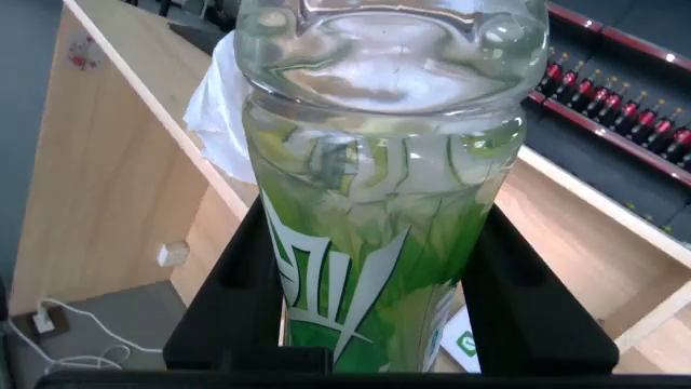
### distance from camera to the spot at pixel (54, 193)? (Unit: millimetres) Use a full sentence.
In camera coordinates, the spot at pixel (54, 193) has a depth of 903 millimetres.

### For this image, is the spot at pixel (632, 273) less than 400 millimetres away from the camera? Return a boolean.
False

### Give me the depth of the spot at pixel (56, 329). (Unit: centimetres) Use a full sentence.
Relative to the camera, the spot at pixel (56, 329) sits at a depth of 108.7 centimetres.

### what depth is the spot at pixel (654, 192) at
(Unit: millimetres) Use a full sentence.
The spot at pixel (654, 192) is at a depth of 1594 millimetres.

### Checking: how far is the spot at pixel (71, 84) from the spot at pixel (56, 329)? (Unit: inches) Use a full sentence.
A straight line from the spot at pixel (71, 84) to the spot at pixel (56, 329) would be 30.3 inches long.

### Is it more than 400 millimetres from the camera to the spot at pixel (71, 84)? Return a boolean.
True

